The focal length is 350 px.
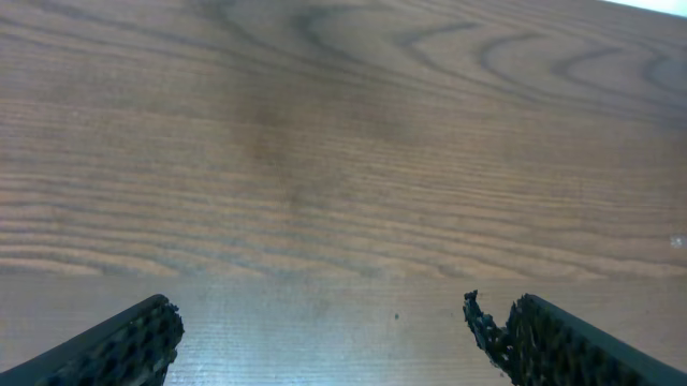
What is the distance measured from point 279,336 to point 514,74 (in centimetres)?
37.9

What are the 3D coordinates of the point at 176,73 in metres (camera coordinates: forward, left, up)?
(0.321, 0.157, 0.111)

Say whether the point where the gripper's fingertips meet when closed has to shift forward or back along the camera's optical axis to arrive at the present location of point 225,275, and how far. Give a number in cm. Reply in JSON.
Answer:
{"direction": "forward", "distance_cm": 21.1}

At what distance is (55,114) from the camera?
0.295 m

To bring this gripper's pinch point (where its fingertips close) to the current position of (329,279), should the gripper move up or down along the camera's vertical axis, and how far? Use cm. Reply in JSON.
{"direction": "down", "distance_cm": 4.6}

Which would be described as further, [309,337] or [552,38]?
[552,38]

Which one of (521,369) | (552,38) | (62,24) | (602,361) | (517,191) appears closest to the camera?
(602,361)

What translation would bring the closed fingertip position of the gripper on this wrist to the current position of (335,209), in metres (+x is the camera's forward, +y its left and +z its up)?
(0.240, 0.009, 0.018)

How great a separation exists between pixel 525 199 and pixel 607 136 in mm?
146

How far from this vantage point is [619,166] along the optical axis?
416mm

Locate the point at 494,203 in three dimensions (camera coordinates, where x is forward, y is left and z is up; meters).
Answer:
(0.373, -0.159, -0.010)

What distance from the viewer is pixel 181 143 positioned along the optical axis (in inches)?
12.34

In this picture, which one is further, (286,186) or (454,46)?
(454,46)

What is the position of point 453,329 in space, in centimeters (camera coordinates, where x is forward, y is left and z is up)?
(34.4, -10.6, -13.5)

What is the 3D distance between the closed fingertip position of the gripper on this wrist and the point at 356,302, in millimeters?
242

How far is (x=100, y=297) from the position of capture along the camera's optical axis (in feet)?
0.930

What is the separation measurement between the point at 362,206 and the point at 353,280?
71mm

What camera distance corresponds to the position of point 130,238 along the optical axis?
0.294 metres

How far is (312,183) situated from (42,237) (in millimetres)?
227

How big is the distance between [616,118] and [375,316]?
0.383 m

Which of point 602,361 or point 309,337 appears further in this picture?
point 309,337

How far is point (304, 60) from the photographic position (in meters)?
0.349

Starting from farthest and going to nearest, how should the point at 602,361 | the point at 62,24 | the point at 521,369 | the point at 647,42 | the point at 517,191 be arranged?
the point at 647,42 > the point at 517,191 > the point at 62,24 > the point at 521,369 > the point at 602,361

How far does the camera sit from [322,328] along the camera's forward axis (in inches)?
12.50

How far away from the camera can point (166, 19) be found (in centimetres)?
32.5

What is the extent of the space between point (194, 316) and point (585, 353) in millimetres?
297

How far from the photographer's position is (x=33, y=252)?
27.8cm
